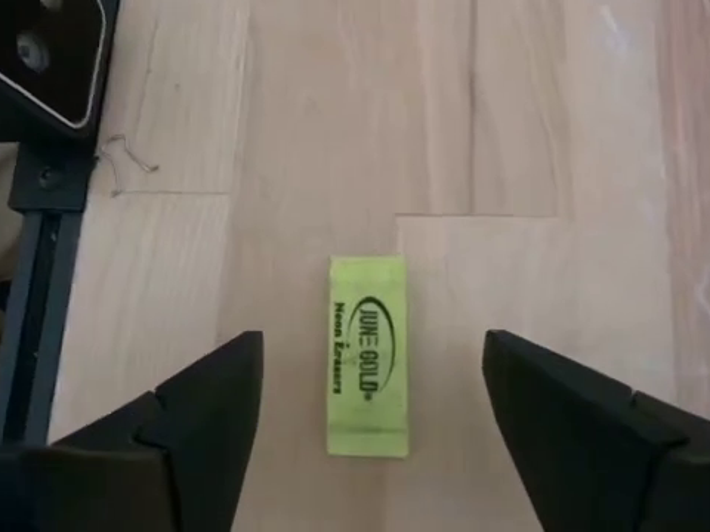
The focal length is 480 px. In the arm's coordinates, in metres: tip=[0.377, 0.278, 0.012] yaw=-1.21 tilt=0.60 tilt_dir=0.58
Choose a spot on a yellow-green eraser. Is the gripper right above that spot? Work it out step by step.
Yellow-green eraser: at (370, 379)
Spot straight below the gripper: (373, 350)
Gap right in the picture ~ -0.002 m
Gap up in the picture ~ -0.007 m
Picture right, in the arm's axes = (cos(yaw), sin(yaw)) = (cos(-1.21), sin(-1.21)) = (0.353, -0.936)
Picture up, in the arm's axes = (-sin(yaw), cos(yaw)) = (0.936, 0.353)
Move = gap right * picture right + gap up * picture up = -0.002 * (0.353, -0.936) + (-0.007) * (0.936, 0.353) = (-0.007, -0.001) m
New position = tip + move = (0.377, 0.278) + (-0.007, -0.001) = (0.370, 0.277) m
Length of the move = sqrt((-0.007)**2 + (-0.001)**2) = 0.007 m
Lined up (within 0.02 m)? 0.007 < 0.02, so yes
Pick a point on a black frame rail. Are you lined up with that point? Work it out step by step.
Black frame rail: at (36, 294)
Spot straight below the gripper: (373, 350)
Gap right in the picture ~ -0.097 m
Gap up in the picture ~ 0.016 m
Picture right, in the arm's axes = (cos(yaw), sin(yaw)) = (cos(-1.21), sin(-1.21)) = (0.353, -0.936)
Picture up, in the arm's axes = (-sin(yaw), cos(yaw)) = (0.936, 0.353)
Move = gap right * picture right + gap up * picture up = -0.097 * (0.353, -0.936) + 0.016 * (0.936, 0.353) = (-0.019, 0.096) m
New position = tip + move = (0.377, 0.278) + (-0.019, 0.096) = (0.358, 0.374) m
Length of the move = sqrt((-0.019)**2 + 0.096**2) = 0.098 m
Lined up (within 0.02 m)? 0.098 >= 0.02, so no
